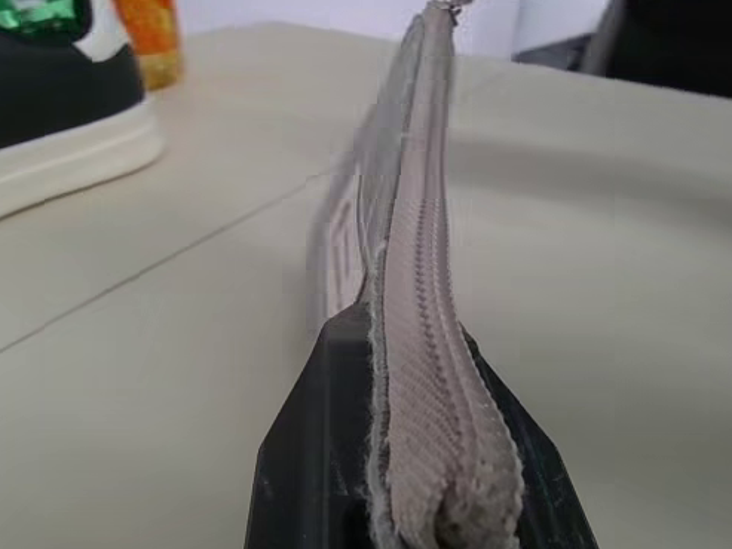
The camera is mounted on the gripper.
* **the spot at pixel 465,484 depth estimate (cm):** 5.5
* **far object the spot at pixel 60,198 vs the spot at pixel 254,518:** spot at pixel 60,198
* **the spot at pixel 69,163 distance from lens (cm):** 34.1
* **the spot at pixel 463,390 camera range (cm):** 6.1
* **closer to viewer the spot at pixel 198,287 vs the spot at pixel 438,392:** spot at pixel 438,392
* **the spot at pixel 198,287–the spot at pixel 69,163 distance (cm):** 13.9
